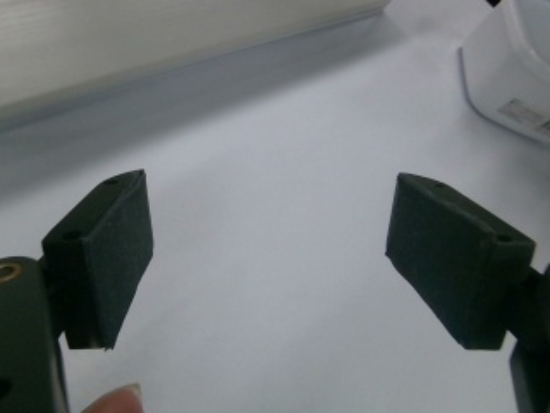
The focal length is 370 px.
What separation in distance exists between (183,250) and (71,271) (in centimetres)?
12.4

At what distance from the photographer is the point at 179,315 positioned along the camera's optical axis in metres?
0.177

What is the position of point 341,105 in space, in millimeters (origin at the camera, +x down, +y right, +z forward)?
(-78, 51, 296)

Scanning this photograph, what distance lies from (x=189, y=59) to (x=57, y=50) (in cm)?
7.9

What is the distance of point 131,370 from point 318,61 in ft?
0.864

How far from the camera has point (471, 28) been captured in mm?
447

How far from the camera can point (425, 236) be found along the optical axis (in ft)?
0.317

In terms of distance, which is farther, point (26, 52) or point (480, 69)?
point (480, 69)

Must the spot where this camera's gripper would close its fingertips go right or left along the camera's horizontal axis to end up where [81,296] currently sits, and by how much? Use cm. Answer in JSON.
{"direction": "left", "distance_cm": 3.5}

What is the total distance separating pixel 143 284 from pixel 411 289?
16.3 cm

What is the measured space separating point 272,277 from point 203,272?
1.52 inches

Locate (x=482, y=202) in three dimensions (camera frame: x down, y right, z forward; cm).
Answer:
(-0.3, 16.3, 30.8)

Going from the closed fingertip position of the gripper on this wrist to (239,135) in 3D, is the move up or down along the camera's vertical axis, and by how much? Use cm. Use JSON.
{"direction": "up", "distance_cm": 4.2}

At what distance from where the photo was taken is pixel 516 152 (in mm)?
362

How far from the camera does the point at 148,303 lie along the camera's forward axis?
17.4 centimetres

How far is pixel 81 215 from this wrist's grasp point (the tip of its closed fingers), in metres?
0.049

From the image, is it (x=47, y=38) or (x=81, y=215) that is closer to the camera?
(x=81, y=215)

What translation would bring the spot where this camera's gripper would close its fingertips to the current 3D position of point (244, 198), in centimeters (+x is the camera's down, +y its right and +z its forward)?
(0.0, -1.5, 11.5)

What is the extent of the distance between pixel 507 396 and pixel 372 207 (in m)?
0.137

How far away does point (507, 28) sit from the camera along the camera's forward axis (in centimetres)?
33.0

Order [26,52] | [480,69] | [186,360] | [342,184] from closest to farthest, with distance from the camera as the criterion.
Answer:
[186,360]
[26,52]
[342,184]
[480,69]

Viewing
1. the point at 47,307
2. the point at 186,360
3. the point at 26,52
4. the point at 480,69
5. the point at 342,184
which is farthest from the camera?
the point at 480,69

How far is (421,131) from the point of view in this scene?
1.052 ft

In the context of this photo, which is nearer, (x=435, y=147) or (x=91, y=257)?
(x=91, y=257)

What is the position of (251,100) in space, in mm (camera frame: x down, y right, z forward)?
(-74, -17, 261)

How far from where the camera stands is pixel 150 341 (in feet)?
0.547

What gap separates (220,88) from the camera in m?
0.255
